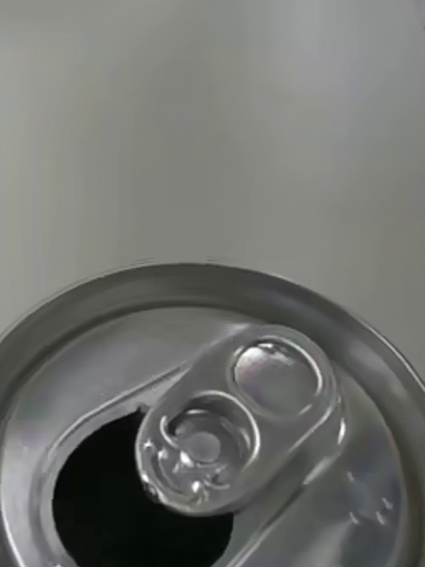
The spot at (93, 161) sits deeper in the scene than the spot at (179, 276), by 237 millimetres.
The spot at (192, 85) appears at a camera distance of 395 millimetres.
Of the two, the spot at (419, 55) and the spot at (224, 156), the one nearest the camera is the spot at (224, 156).
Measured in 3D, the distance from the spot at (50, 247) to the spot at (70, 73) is 161 millimetres.
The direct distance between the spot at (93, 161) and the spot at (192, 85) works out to 103 millimetres.
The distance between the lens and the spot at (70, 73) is 390 millimetres.
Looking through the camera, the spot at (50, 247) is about 277 millimetres away.
